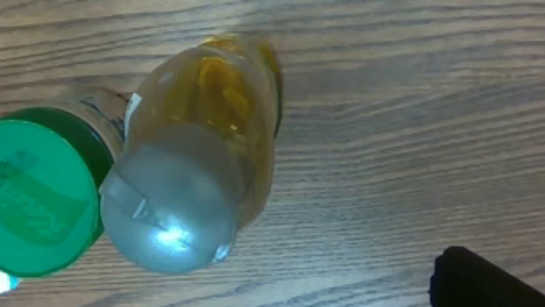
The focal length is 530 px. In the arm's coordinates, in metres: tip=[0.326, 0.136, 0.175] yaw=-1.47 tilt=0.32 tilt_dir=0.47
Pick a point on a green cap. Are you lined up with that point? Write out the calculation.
Green cap: pixel (32, 161)
Where the gripper would land: (223, 224)
Offset right in the image ≈ -0.084 m
Offset up in the image ≈ -0.014 m (measured parallel to the ground, though from here the point appears above the landing spot)
Image right, in the arm's axes = (cos(yaw), sin(yaw)) = (cos(-1.47), sin(-1.47)) = (0.101, -0.995)
Image up, in the arm's axes = (-sin(yaw), cos(yaw)) = (0.995, 0.101)
Move = offset right × image right + offset up × image up = -0.084 × (0.101, -0.995) + (-0.014) × (0.995, 0.101) = (-0.022, 0.082) m
Goal = tip + move = (0.326, 0.136) + (-0.022, 0.082) = (0.304, 0.218) m
Length of the move = √((-0.022)² + 0.082²) = 0.085 m
Lined up (within 0.02 m)? 0.085 ≥ 0.02, so no
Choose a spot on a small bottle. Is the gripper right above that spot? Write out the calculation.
Small bottle: pixel (186, 187)
Where the gripper would land: (223, 224)
Offset right in the image ≈ -0.008 m
Offset up in the image ≈ 0.008 m
Image right, in the arm's axes = (cos(yaw), sin(yaw)) = (cos(-1.47), sin(-1.47)) = (0.101, -0.995)
Image up, in the arm's axes = (-sin(yaw), cos(yaw)) = (0.995, 0.101)
Move = offset right × image right + offset up × image up = -0.008 × (0.101, -0.995) + 0.008 × (0.995, 0.101) = (0.007, 0.009) m
Goal = tip + move = (0.326, 0.136) + (0.007, 0.009) = (0.333, 0.145) m
Length of the move = √(0.007² + 0.009²) = 0.011 m
Lined up (within 0.02 m)? 0.011 < 0.02, so yes
